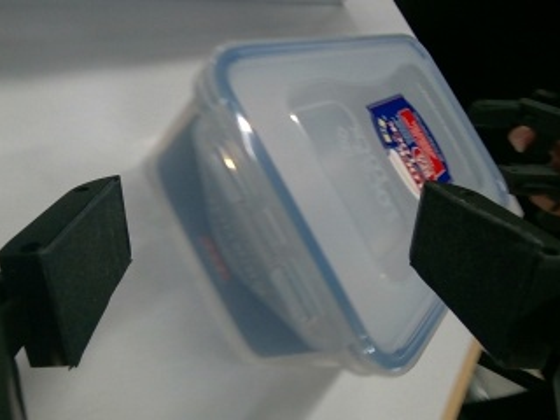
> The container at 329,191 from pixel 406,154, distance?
about 6.3 cm
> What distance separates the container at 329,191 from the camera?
about 13.4 cm
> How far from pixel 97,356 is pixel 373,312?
about 9.5 cm
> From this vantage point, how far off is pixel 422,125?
about 19.9 cm
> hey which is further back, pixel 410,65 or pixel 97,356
pixel 410,65
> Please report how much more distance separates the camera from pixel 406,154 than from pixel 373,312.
about 5.1 cm
